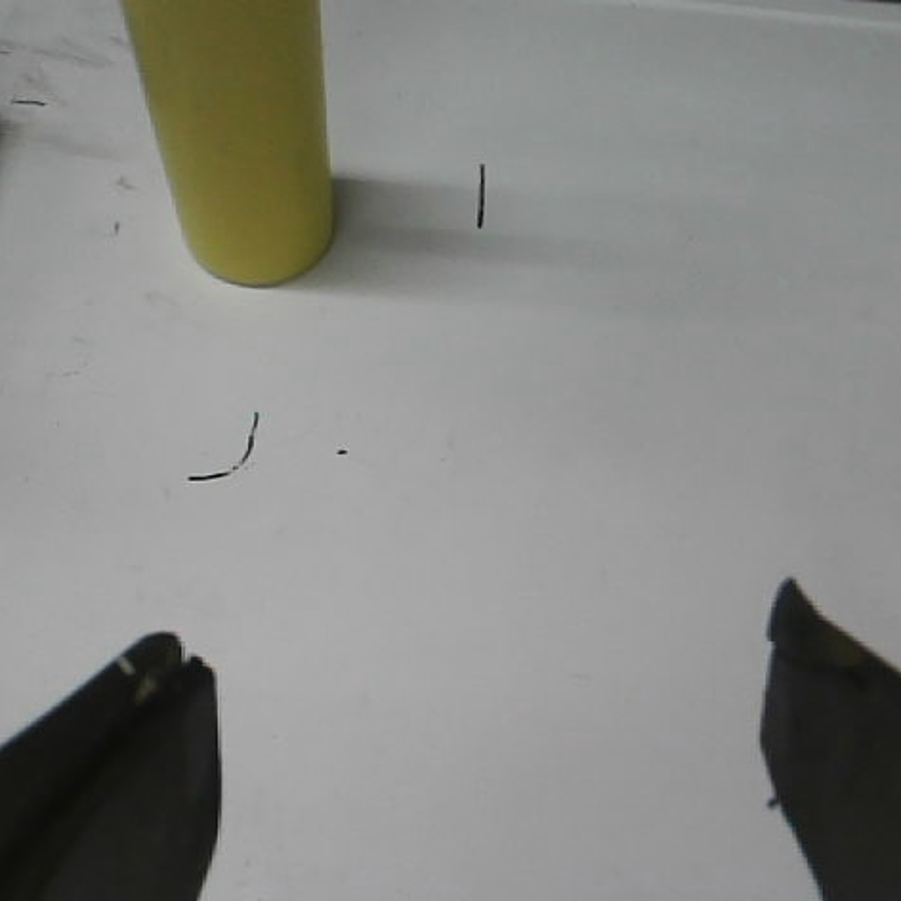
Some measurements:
the bottle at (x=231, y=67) vertical alignment error from the tool axis, hand camera (mm): 75 up
the bottle approach depth from the gripper tips (mm): 219
the bottle left-right relation to gripper: left
